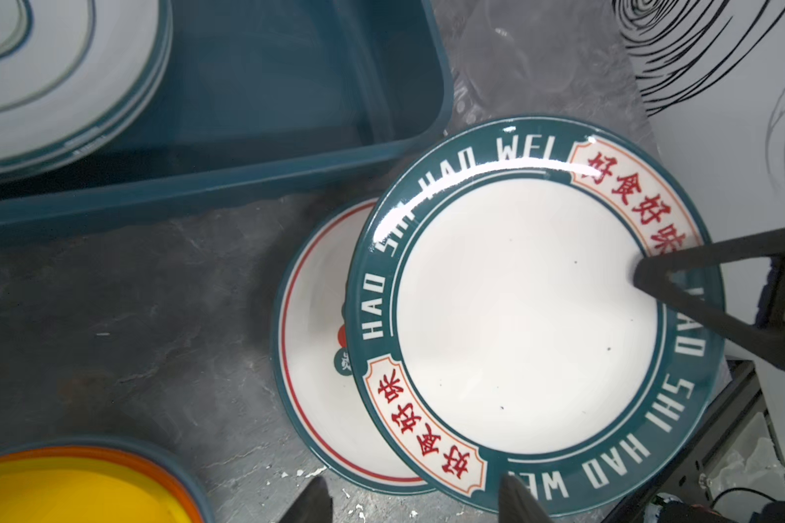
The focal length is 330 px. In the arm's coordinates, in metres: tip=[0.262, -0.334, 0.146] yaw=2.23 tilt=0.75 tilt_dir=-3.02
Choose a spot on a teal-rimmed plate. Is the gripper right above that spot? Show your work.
Teal-rimmed plate: pixel (526, 370)
Going straight down, the gripper lands at: (324, 420)
Offset right in the image ≈ 0.101 m
Offset up in the image ≈ 0.028 m
Image right, in the arm's axes = (cos(yaw), sin(yaw)) = (cos(2.23), sin(2.23)) = (-0.612, 0.790)
Image up, in the arm's axes = (-sin(yaw), cos(yaw)) = (-0.790, -0.612)
Move = offset right × image right + offset up × image up = 0.101 × (-0.612, 0.790) + 0.028 × (-0.790, -0.612) = (-0.084, 0.063) m
Target = tip + move = (0.262, -0.334) + (-0.084, 0.063) = (0.178, -0.271) m
Length of the move = √((-0.084)² + 0.063²) = 0.105 m
Lined up (within 0.02 m)? 0.105 ≥ 0.02, so no
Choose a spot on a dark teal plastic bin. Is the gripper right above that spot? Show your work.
Dark teal plastic bin: pixel (303, 91)
Going straight down, the gripper lands at: (324, 420)
Offset right in the image ≈ -0.022 m
Offset up in the image ≈ 0.215 m
Image right, in the arm's axes = (cos(yaw), sin(yaw)) = (cos(2.23), sin(2.23)) = (-0.612, 0.790)
Image up, in the arm's axes = (-sin(yaw), cos(yaw)) = (-0.790, -0.612)
Move = offset right × image right + offset up × image up = -0.022 × (-0.612, 0.790) + 0.215 × (-0.790, -0.612) = (-0.156, -0.149) m
Target = tip + move = (0.262, -0.334) + (-0.156, -0.149) = (0.106, -0.483) m
Length of the move = √((-0.156)² + (-0.149)²) = 0.216 m
Lined up (within 0.02 m)? 0.216 ≥ 0.02, so no
